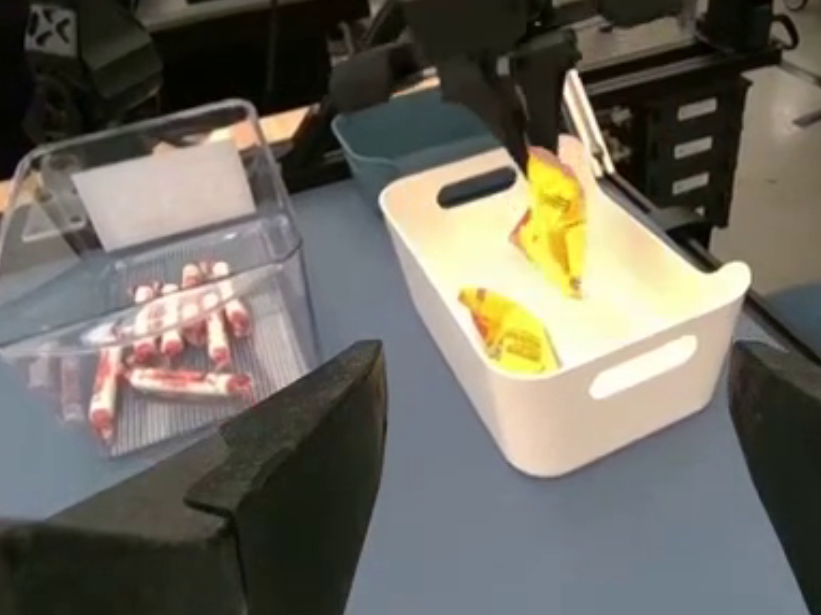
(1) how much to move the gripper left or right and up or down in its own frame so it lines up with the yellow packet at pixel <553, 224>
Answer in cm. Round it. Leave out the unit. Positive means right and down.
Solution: (2, 5)
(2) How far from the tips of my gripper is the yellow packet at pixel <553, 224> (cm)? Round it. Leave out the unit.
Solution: 26
